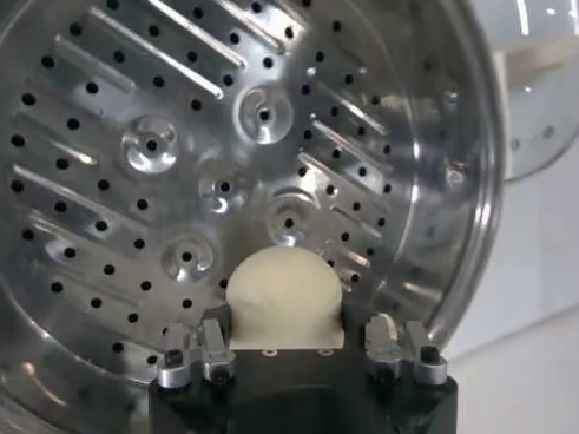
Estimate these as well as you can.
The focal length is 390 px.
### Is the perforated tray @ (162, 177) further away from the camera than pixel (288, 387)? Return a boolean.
true

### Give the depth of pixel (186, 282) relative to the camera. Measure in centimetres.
24.4 centimetres

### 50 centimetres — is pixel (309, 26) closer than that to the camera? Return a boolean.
true

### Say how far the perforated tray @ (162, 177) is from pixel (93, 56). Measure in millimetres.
74 millimetres

